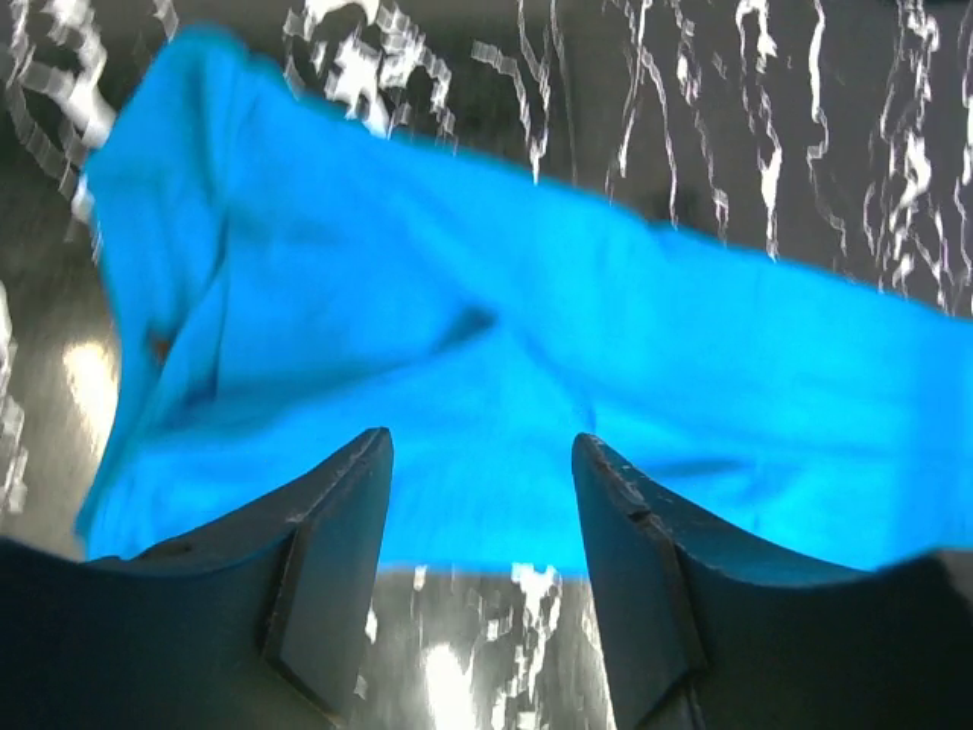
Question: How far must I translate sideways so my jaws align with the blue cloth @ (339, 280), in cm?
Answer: Left by 6.0 cm

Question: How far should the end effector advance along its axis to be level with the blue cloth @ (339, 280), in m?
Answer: 0.103 m

